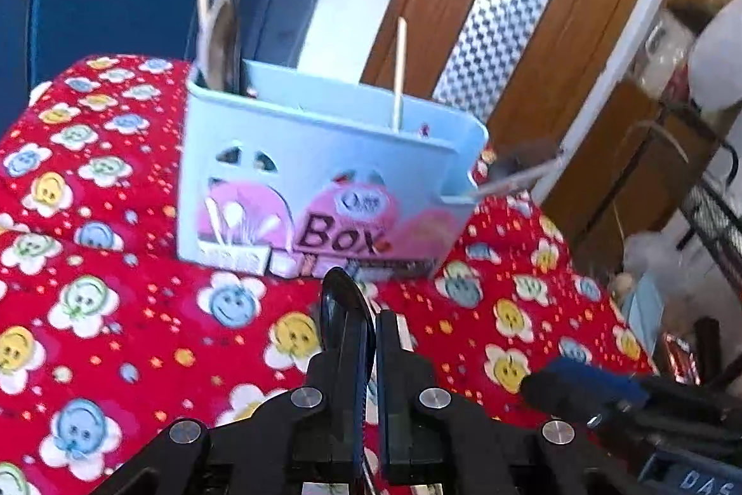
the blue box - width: 12.2 cm
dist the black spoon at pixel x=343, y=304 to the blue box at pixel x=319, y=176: 9.3 cm
